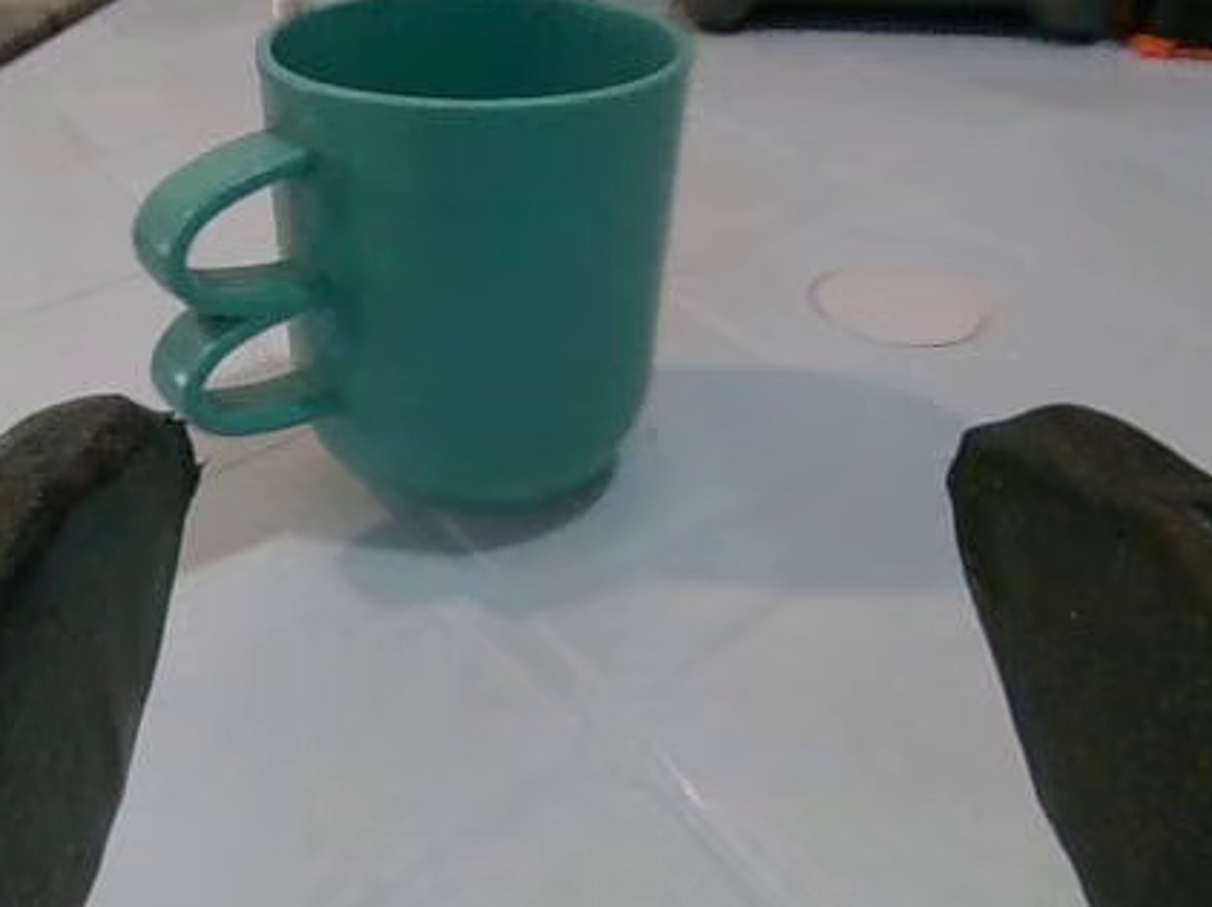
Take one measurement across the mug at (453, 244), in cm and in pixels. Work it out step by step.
True size: about 9.7 cm
Edges: (142, 204), (663, 272)
Size in pixels = sqrt((663 - 142)^2 + (272 - 204)^2) = 525 px
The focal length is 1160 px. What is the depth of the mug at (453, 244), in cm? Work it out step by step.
Depth = focal length * true size / size in pixels = 1160 * 9.7 / 525 = 21.4 cm
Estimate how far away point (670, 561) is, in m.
0.24
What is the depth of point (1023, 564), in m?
0.09
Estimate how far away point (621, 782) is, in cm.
19.0
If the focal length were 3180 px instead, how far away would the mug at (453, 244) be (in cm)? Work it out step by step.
Depth = focal length * true size / size in pixels = 3180 * 9.7 / 525 = 58.8 cm
